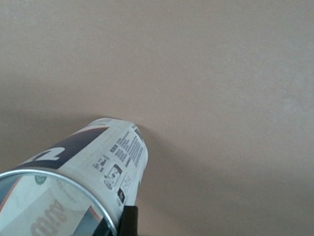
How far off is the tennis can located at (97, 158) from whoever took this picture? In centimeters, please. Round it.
17
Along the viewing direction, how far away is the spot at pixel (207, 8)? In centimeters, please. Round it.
33
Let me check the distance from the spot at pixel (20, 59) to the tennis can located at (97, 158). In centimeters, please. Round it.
22
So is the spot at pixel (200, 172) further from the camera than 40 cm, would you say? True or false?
false
